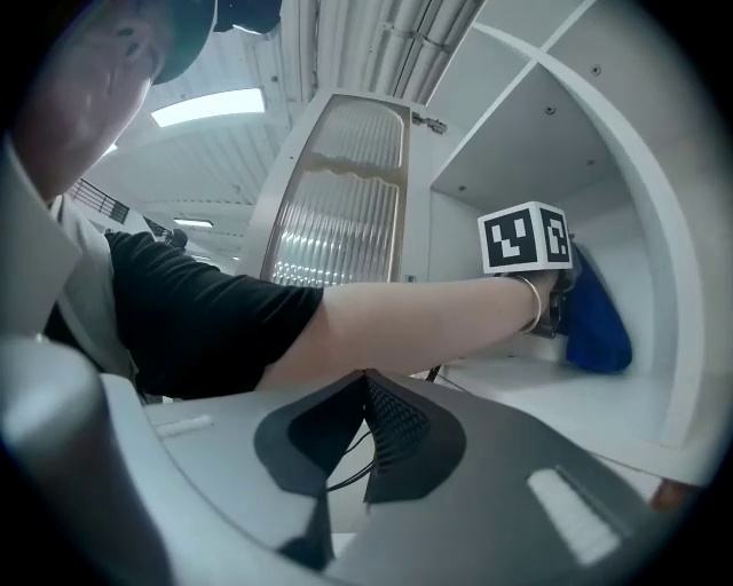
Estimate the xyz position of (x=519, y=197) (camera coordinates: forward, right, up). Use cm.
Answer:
(25.0, 29.6, 17.9)

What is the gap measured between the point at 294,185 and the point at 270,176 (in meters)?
0.054

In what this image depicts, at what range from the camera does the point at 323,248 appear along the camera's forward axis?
261 millimetres

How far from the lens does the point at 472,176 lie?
0.245 meters

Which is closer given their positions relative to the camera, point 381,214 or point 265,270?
point 265,270

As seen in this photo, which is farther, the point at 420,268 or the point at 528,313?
the point at 420,268

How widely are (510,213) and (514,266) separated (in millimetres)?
50

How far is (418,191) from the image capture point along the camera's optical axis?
29.2 centimetres

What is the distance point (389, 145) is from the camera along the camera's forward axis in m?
0.306

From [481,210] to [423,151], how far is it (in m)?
0.180

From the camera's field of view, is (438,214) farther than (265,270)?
Yes

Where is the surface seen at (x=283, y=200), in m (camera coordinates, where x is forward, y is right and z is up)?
(0.259, -0.143, 0.150)

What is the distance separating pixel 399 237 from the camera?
0.276 meters

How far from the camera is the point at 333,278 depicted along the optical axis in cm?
25.7

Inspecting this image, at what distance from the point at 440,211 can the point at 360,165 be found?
0.575 feet

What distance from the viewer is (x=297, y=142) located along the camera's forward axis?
0.276 metres

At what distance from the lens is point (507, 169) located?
8.03 inches

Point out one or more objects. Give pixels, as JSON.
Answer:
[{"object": "long bright light panel", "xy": [206, 105]}]
